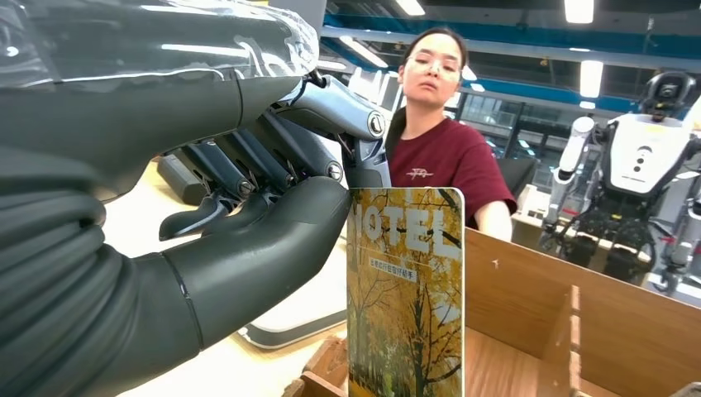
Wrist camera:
Could you estimate how far pixel (616, 365) is from the camera (inches)?

8.8

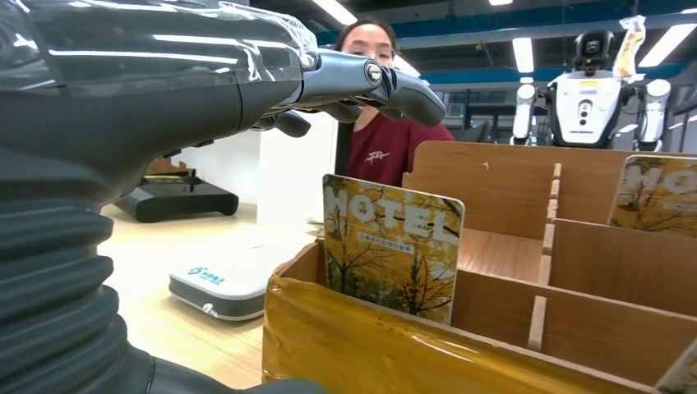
Could you estimate how far pixel (458, 207) is from the camera (inches)?

4.3

